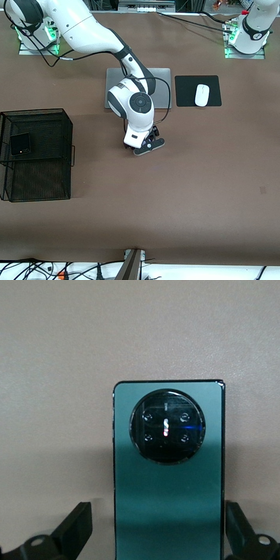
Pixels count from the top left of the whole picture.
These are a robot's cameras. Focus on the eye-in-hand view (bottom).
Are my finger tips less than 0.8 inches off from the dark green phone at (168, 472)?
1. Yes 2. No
2
